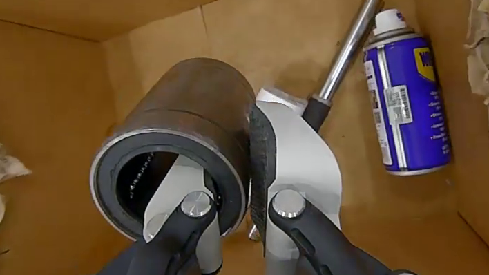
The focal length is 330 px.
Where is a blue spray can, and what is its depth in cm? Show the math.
Position in the image: (398, 57)
Opposite edges: (387, 10), (420, 173)
Size in pixels = √((420 − 387)² + (173 − 10)²) = 166 px
Real size ≈ 10.3 cm
Depth = focal length × real size / size in pixels = 330 × 10.3 / 166 = 20.5 cm
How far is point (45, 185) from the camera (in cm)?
24.1
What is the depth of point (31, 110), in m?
0.240
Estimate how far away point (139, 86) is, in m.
0.322
